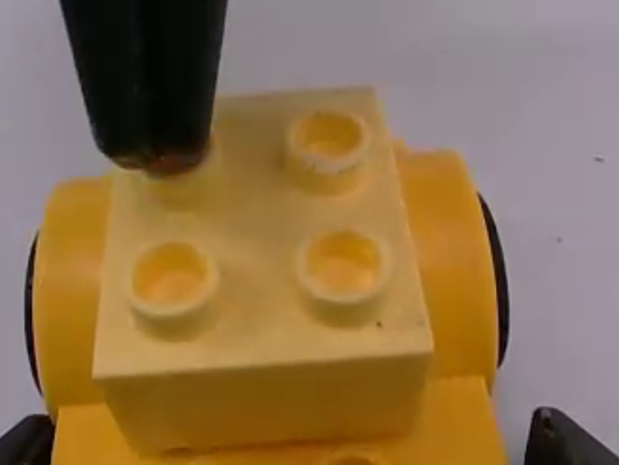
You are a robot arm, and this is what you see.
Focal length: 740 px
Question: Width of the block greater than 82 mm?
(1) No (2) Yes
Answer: (1)

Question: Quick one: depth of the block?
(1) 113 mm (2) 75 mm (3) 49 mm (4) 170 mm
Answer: (2)

